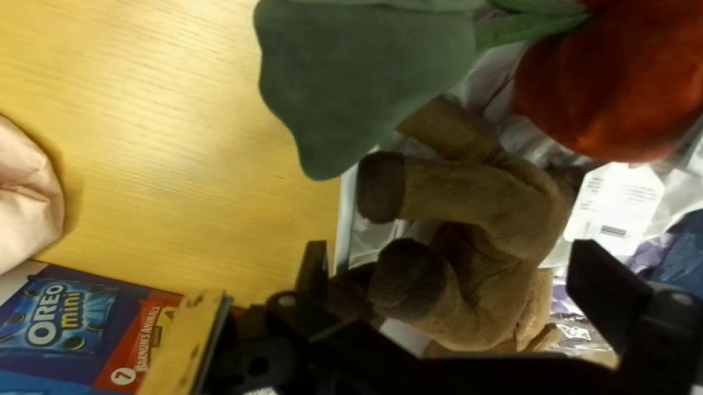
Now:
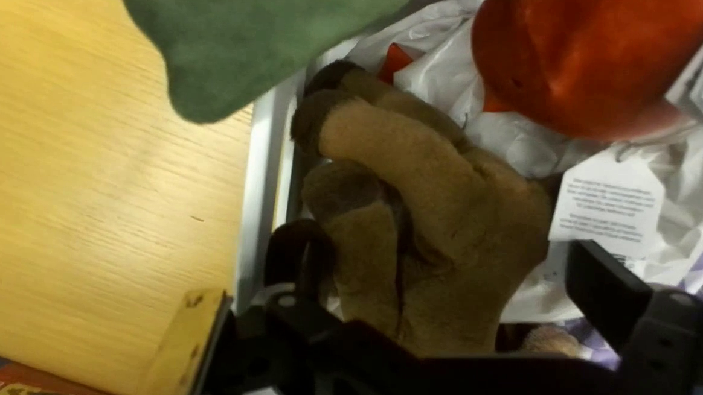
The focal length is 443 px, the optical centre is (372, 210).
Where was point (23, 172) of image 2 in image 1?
[133, 148]
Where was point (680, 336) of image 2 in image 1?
on the gripper
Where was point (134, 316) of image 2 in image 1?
[238, 252]
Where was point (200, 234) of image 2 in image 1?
[283, 189]
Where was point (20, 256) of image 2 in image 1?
[143, 214]
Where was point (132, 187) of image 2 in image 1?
[223, 155]
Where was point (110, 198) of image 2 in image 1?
[207, 165]
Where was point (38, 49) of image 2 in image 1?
[125, 40]
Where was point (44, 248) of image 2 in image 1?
[161, 206]
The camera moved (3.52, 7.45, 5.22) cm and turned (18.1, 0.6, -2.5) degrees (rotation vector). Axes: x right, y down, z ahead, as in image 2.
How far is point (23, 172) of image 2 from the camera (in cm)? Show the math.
Match in image 1: (133, 148)
Lens distortion: small
Corrected for the turn = (133, 148) rotated by (-18.1, -0.6, 2.5) degrees = (126, 279)
Shift in y = 279 - 172 = 107 px
Pixels from centre = 279 - 210 = 69 px
Depth = (focal length * move down - pixels from centre * move ahead) / shift = (443 * 7.45 - 69 * 5.22) / 107 = (3300.35 - 360.18) / 107 = 2940.17 / 107 = 27.5 cm
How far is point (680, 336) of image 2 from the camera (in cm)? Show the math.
Match in image 1: it moves with the camera, so can't triangulate
Estimated depth ≈ 9.2 cm
